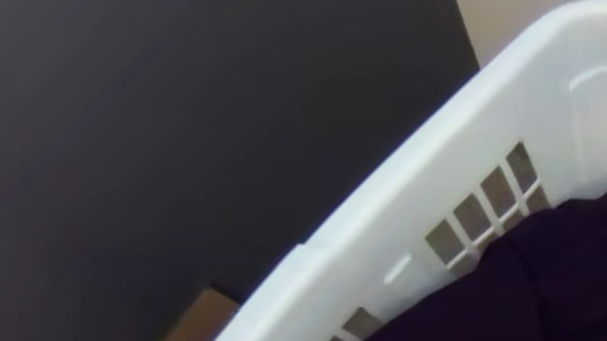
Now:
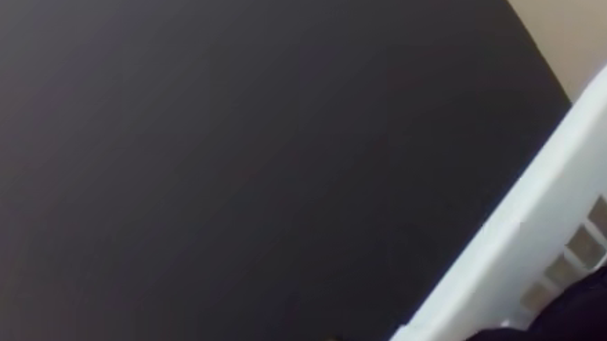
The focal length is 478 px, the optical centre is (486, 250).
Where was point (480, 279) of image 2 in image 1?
[388, 204]
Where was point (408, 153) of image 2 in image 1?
[310, 98]
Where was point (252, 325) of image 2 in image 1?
[128, 260]
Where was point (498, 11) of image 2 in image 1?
out of view
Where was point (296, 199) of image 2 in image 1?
[190, 129]
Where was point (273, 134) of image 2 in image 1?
[179, 57]
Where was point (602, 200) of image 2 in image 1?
[521, 146]
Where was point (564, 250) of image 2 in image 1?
[477, 189]
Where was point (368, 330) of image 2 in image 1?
[244, 278]
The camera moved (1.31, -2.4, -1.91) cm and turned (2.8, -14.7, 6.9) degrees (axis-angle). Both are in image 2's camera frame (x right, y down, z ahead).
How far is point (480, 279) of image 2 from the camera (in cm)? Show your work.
In image 1: (388, 204)
Lens distortion: small
With the camera's turn undone = (388, 204) rotated by (-2.8, 14.7, -6.9) degrees = (509, 233)
Parallax in y = 233 − 279 = -46 px
Pixels from centre = 233 − 250 = -17 px
Depth = (focal length × move down − pixels from centre × move ahead) ÷ parallax = (478 × (-2.4) − (-17) × (-1.91)) ÷ (-46) = (-1147.2 − 32.47) ÷ (-46) = -1179.67 ÷ (-46) = 25.6 cm
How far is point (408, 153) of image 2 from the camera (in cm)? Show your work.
In image 1: (310, 98)
Lens distortion: too large to triangulate
Depth ≈ 86.3 cm
